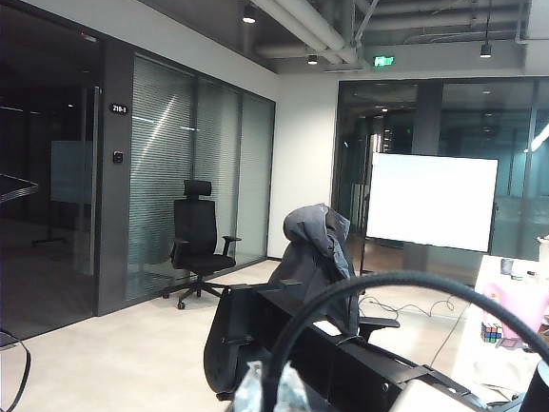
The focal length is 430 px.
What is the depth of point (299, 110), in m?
4.95
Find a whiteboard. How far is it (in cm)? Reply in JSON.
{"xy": [428, 200], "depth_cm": 295.2}
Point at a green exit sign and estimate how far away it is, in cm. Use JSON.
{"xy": [382, 61], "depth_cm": 454.9}
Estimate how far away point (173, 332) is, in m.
2.86
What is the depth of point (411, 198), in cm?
298.9
